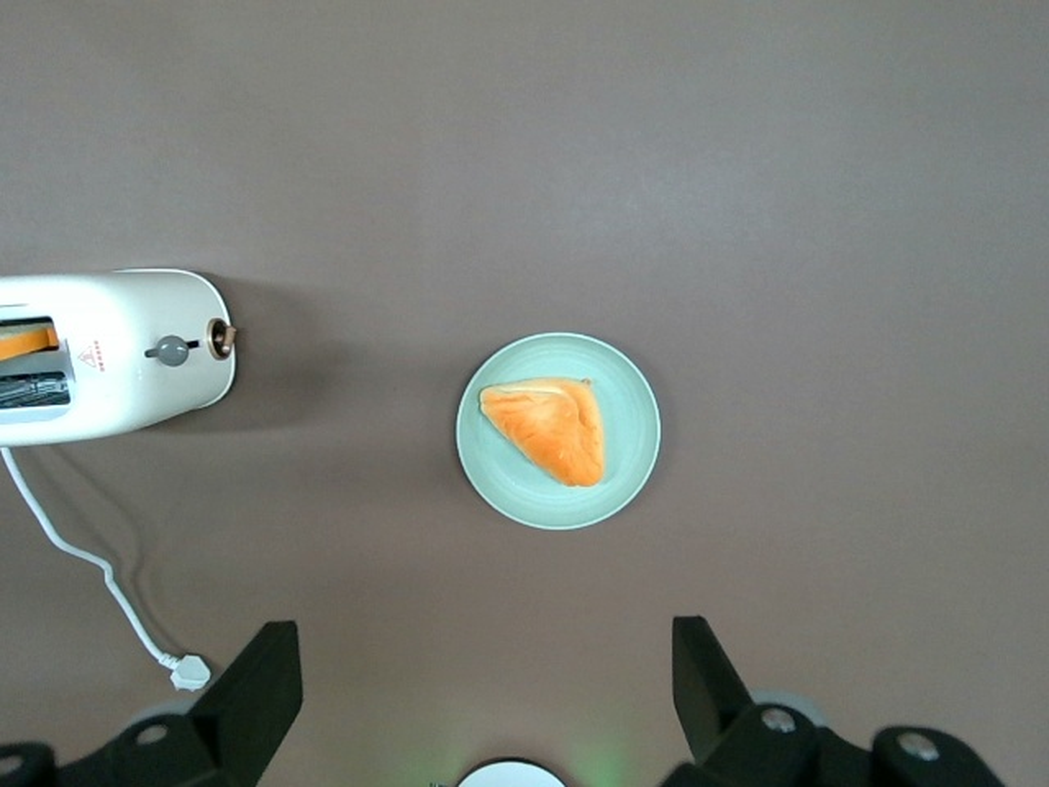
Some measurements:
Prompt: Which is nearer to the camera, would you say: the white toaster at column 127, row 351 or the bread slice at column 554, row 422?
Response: The white toaster

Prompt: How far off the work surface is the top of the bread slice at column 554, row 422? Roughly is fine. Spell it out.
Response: Forty millimetres

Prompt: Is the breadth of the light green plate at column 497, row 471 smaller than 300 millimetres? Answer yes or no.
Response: Yes

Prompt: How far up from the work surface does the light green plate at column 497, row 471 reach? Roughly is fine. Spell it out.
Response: Sixteen millimetres

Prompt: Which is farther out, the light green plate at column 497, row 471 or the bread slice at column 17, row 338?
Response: The light green plate

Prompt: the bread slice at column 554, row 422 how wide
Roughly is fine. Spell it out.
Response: Ninety-eight millimetres

